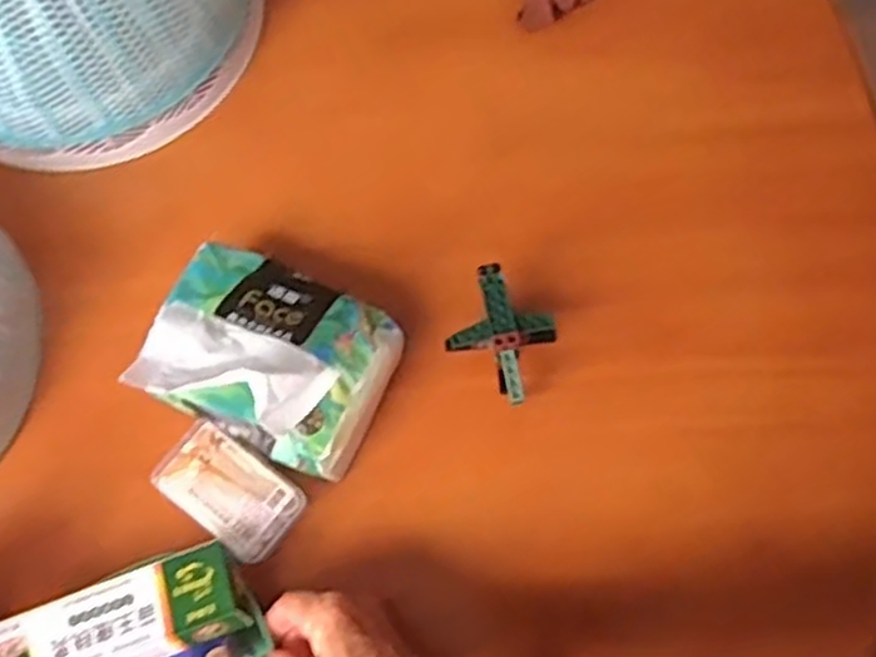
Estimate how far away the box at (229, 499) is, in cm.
51.2
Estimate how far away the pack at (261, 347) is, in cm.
50.7
